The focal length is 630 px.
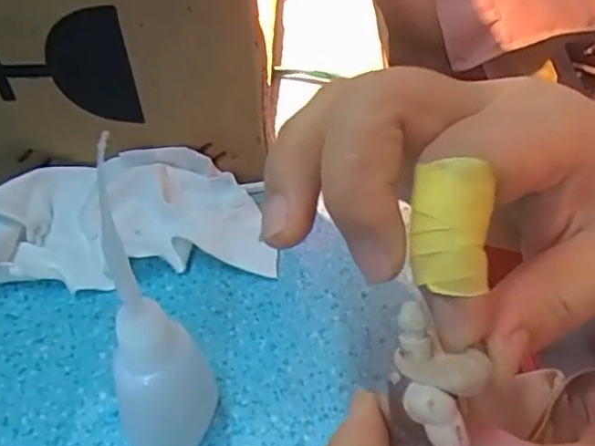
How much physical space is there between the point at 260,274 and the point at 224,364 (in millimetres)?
43

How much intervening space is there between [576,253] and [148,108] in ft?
0.629

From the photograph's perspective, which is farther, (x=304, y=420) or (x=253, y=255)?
(x=253, y=255)

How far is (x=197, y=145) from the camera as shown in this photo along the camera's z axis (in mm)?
298

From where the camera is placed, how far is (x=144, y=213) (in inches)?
11.39

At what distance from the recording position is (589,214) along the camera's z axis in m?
0.163

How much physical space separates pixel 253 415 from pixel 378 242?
11.6 centimetres

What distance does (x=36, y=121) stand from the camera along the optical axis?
0.937 ft

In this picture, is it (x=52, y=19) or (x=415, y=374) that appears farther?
(x=52, y=19)

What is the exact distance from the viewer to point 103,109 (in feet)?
0.917

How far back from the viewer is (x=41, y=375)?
24.7 cm

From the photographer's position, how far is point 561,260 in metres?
0.157

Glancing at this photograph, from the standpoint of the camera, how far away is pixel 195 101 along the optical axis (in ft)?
0.914

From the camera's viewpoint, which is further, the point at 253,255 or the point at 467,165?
the point at 253,255

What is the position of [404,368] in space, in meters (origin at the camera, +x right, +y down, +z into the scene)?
(0.023, 0.031, 0.135)

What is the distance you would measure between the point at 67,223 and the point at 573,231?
0.219 metres

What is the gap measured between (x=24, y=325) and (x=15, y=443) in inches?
2.06

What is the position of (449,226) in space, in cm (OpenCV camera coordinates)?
(3.2, 0.1, 13.2)

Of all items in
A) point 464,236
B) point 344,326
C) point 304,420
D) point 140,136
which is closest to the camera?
point 464,236

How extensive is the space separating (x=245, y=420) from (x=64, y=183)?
14.8cm

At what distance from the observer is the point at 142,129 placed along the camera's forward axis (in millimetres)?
287

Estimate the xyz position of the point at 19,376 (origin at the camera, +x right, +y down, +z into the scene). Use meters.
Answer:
(-0.106, 0.058, 0.248)

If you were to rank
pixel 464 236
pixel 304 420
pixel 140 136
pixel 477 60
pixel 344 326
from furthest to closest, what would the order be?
pixel 477 60
pixel 140 136
pixel 344 326
pixel 304 420
pixel 464 236
